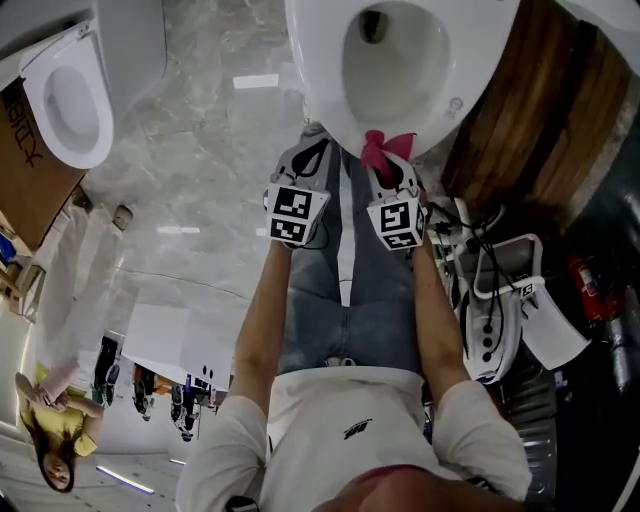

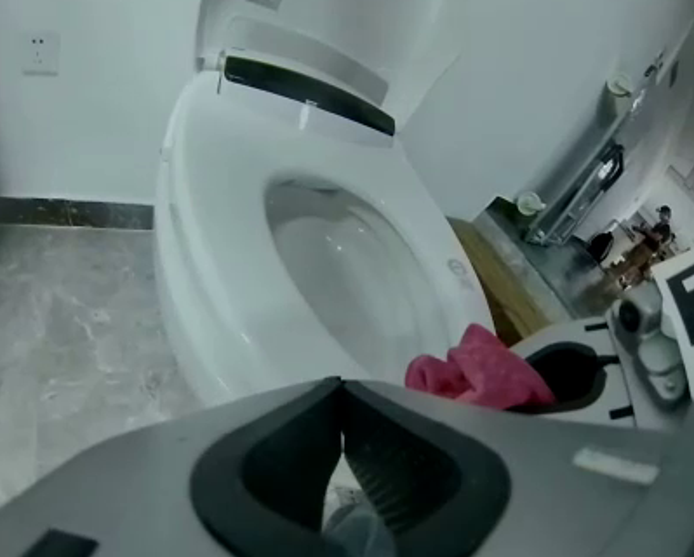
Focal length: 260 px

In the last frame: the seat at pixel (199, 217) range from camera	0.178 metres
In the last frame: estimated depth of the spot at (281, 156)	0.300 metres
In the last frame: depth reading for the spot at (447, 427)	0.068 metres
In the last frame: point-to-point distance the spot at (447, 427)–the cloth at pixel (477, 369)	0.084 metres
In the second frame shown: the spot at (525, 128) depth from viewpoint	0.881 metres
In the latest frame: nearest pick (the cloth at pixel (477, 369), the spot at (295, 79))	the cloth at pixel (477, 369)
